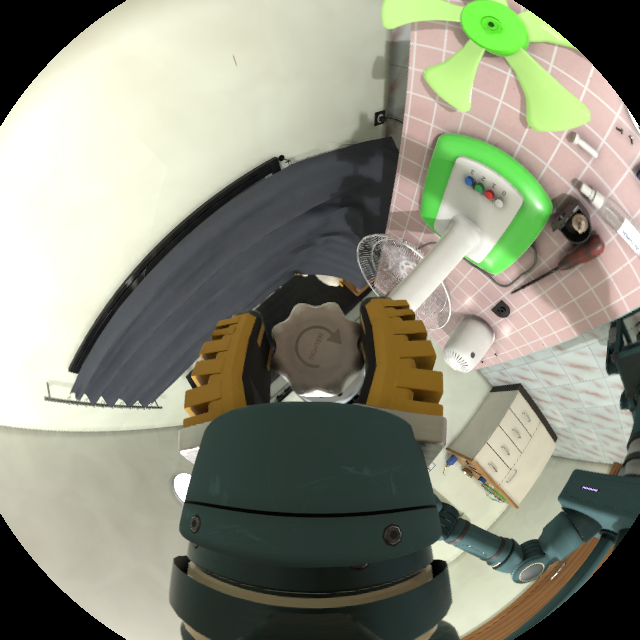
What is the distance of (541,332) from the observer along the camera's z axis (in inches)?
12.84

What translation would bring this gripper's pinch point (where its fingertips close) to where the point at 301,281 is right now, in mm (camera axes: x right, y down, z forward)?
(-112, -251, 1275)

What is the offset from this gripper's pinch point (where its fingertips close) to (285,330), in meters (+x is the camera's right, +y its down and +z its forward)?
(-0.014, -0.005, -0.003)

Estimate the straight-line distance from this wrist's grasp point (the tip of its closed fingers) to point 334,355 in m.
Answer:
0.015

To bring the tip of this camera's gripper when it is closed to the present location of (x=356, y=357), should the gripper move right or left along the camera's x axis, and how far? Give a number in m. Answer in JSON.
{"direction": "right", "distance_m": 0.021}

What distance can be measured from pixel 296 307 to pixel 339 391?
0.049m

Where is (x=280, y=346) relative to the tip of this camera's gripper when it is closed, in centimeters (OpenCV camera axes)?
(-1.7, 0.3, -0.5)

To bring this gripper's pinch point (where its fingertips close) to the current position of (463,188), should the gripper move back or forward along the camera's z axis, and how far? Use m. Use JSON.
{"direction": "forward", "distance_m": 0.143}

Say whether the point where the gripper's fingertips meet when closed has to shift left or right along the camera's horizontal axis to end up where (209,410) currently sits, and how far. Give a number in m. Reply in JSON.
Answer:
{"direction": "left", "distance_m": 0.034}

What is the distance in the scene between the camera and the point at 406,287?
0.283 metres

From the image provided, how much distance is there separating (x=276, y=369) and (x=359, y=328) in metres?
0.047

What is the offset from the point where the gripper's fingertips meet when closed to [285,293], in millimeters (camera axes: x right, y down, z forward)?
(-210, -174, 1259)

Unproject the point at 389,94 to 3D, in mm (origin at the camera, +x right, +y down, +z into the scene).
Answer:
(342, -1110, 670)

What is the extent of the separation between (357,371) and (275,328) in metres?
0.047

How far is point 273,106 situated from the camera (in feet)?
1.606

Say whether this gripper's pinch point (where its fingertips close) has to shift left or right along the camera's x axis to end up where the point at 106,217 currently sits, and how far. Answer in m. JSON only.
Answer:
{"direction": "left", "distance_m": 0.602}

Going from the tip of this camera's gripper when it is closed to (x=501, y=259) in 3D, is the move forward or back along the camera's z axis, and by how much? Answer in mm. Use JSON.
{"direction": "forward", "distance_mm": 179}

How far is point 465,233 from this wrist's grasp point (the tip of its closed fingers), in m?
0.338

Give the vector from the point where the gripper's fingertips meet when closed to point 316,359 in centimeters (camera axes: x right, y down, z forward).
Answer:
(0.2, 1.0, -0.7)

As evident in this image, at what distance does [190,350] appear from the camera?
39.72 inches
